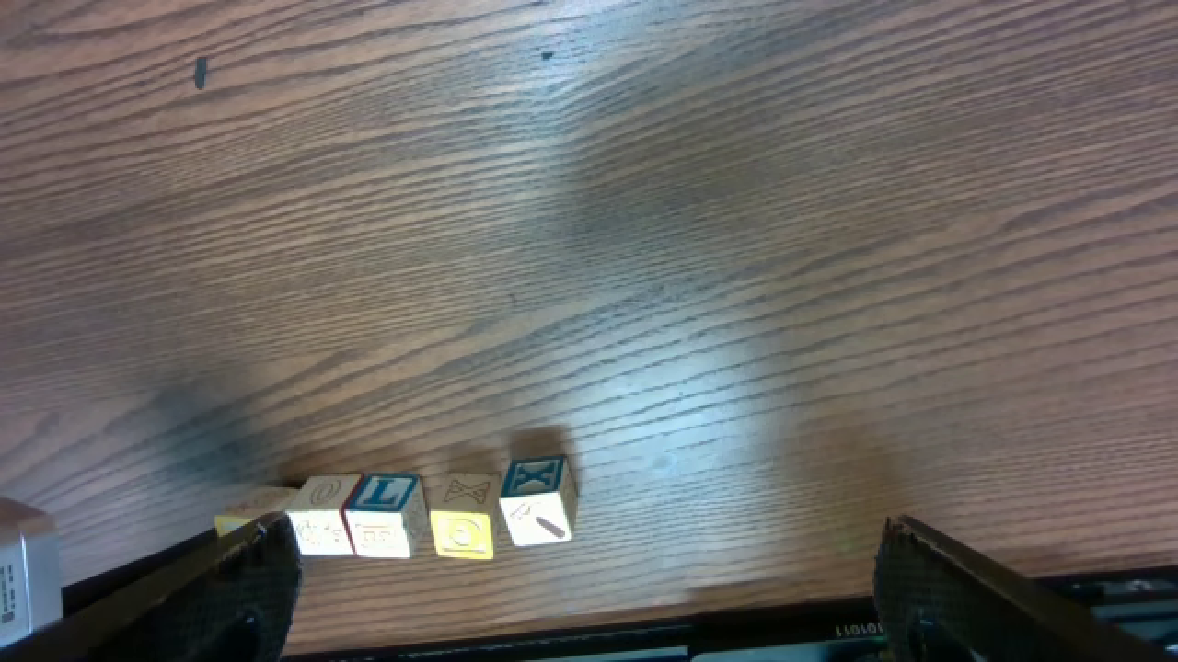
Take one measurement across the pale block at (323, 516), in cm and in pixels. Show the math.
Physical span ~ 3.9 cm
Endpoints: (323, 477), (323, 554)
Apparent span = 554 - 477 = 77 px
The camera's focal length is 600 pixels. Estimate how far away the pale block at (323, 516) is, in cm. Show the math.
Distance = focal length * physical span / apparent span = 600 * 3.9 / 77 = 30.4 cm
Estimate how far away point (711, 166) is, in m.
0.238
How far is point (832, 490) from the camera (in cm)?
29.7
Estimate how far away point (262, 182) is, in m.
0.260
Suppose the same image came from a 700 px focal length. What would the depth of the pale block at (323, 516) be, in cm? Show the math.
Distance = focal length * physical span / apparent span = 700 * 3.9 / 77 = 35.5 cm
